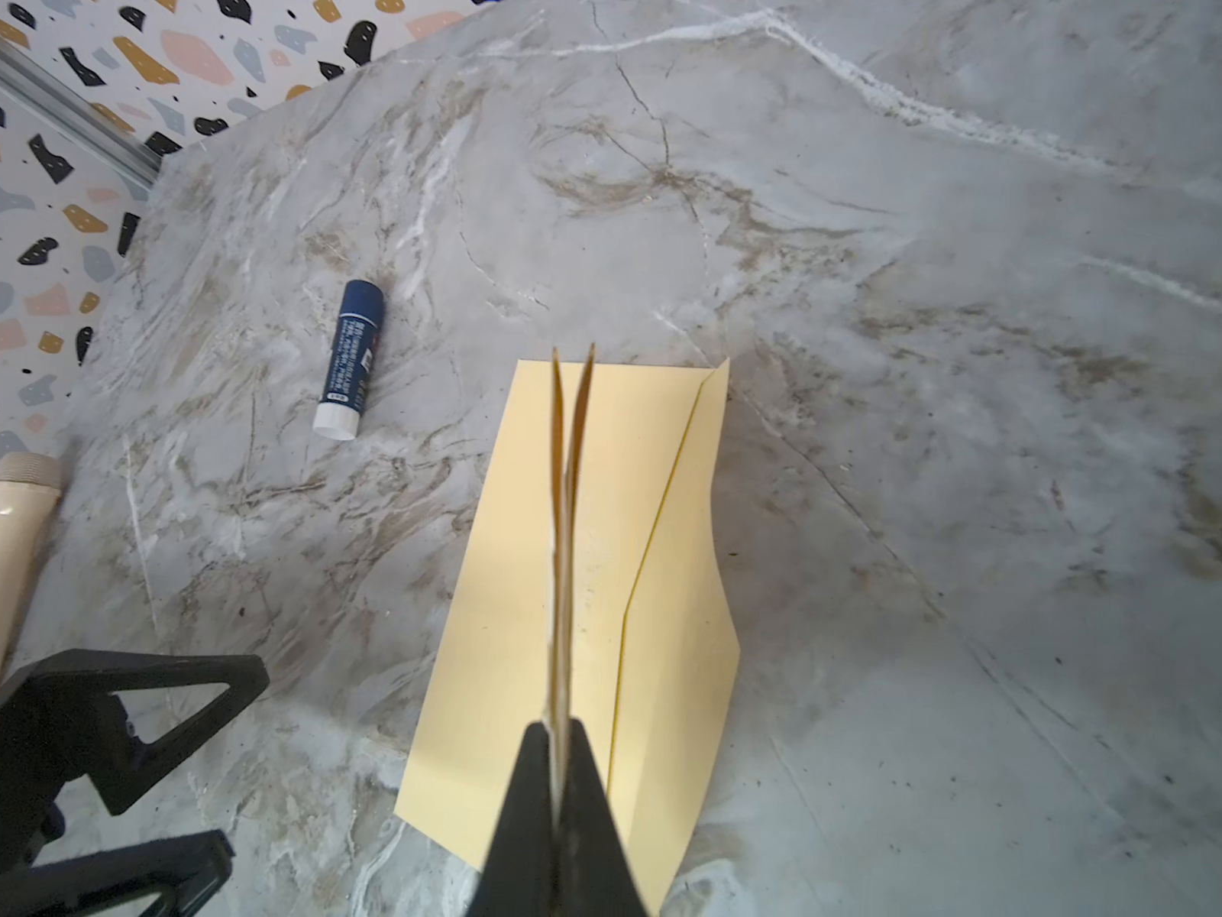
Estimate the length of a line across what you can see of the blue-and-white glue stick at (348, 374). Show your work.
Actual span ≈ 10.2 cm
Opposite edges: (333, 439), (370, 282)
Span in the image = √((370 − 333)² + (439 − 282)²) = 161 px
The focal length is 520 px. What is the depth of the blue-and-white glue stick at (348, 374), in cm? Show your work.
Distance = focal length × actual span / span in the image = 520 × 10.2 / 161 = 32.9 cm
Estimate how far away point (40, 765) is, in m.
0.20
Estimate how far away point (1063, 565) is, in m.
0.17
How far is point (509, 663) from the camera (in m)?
0.24
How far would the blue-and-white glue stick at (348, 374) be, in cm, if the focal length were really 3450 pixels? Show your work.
Distance = focal length × actual span / span in the image = 3450 × 10.2 / 161 = 218.6 cm
